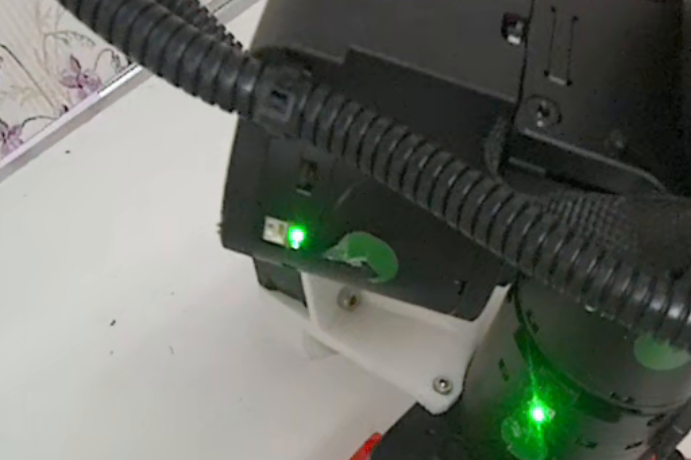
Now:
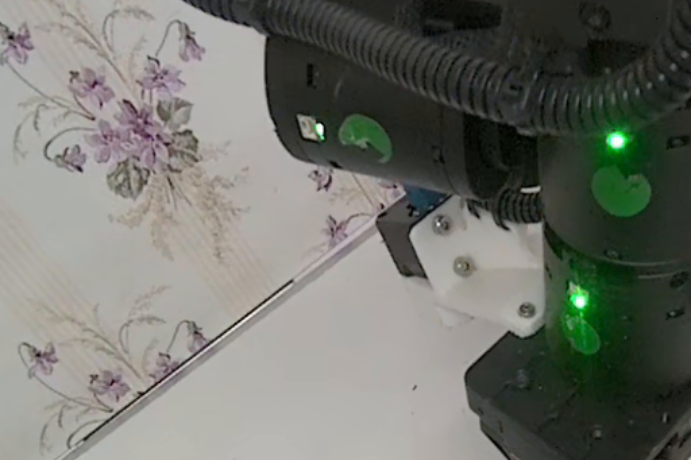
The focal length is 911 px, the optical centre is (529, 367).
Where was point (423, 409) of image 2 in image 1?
[124, 348]
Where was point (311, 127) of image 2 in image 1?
moved
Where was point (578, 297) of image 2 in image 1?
moved
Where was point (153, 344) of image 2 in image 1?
out of view
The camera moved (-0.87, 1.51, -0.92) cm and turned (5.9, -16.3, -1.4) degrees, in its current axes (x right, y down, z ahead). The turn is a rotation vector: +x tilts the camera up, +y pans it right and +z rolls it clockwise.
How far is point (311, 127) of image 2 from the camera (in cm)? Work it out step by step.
In image 1: it moved, so can't triangulate
Estimated depth ≈ 23.6 cm
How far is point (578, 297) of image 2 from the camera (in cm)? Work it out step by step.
In image 1: it moved, so can't triangulate
Estimated depth ≈ 24.9 cm
